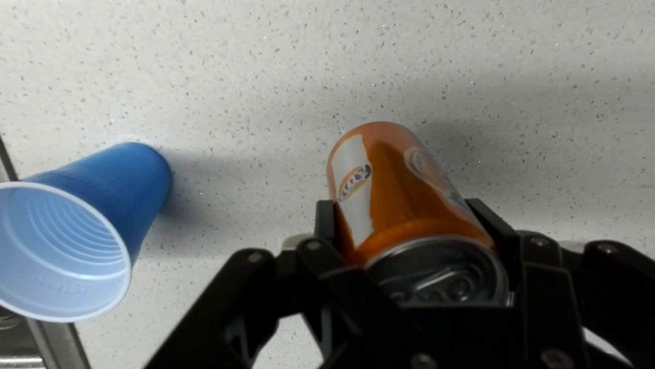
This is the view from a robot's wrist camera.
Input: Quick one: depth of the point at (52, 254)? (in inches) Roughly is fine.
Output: 10
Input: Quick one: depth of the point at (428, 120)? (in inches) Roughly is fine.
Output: 12
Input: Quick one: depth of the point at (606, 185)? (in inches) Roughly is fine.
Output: 13
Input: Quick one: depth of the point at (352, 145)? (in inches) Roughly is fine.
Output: 7
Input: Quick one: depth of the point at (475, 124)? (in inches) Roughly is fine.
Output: 12
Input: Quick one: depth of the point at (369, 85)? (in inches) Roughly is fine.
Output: 11
